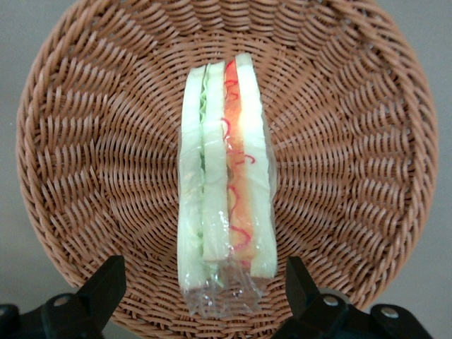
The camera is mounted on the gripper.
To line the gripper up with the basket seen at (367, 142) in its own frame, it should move 12.0cm right and 6.7cm up.
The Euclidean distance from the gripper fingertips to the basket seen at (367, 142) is 14.9cm.
